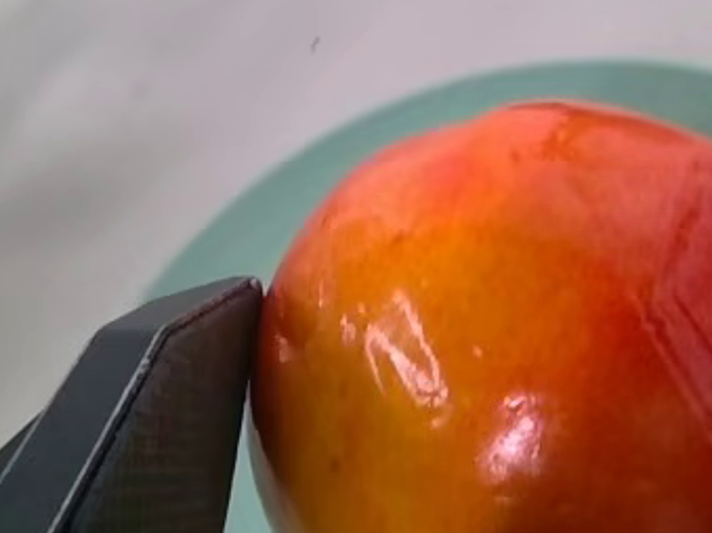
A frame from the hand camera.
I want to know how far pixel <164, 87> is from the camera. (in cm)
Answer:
32.0 cm
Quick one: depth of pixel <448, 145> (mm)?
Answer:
94 mm
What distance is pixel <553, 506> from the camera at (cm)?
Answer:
7.2 cm
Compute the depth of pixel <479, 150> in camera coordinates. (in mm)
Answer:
90 mm
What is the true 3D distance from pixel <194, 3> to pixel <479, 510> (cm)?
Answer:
31.2 cm
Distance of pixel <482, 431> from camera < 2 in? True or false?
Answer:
false
